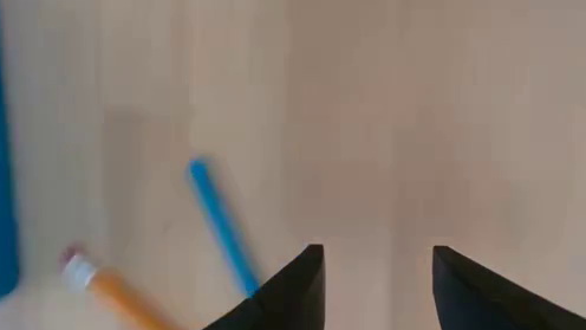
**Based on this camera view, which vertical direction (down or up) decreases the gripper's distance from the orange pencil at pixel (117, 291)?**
down

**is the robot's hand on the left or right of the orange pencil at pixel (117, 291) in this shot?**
right

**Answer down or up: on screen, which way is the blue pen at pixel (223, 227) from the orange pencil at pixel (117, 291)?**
up

